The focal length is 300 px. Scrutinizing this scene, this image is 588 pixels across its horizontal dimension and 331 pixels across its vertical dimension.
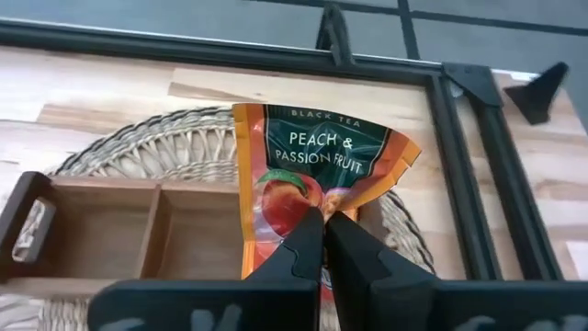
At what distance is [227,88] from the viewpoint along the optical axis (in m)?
0.333

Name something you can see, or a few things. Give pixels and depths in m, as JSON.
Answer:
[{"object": "red tea sachet", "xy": [312, 184], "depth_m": 0.108}]

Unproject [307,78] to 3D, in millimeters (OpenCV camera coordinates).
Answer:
(14, -104, 351)

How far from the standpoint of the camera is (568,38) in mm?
1856

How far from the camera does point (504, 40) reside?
1784 millimetres

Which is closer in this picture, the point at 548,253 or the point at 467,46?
the point at 548,253

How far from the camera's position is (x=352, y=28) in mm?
1676

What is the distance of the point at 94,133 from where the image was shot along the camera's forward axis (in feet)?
0.956

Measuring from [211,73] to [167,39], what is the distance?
0.204ft

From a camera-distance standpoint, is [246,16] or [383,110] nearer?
[383,110]

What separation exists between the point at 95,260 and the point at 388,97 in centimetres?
32.9

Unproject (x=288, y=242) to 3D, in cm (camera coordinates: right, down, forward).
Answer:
(-0.2, 1.9, 7.7)

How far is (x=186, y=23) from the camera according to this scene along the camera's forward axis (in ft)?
5.092

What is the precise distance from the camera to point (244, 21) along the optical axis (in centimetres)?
159.9

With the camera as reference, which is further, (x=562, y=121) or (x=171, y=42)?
(x=562, y=121)

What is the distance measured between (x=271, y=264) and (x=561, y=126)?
0.446 m

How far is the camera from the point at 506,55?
1721 mm

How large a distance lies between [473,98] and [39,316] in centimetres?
45.2
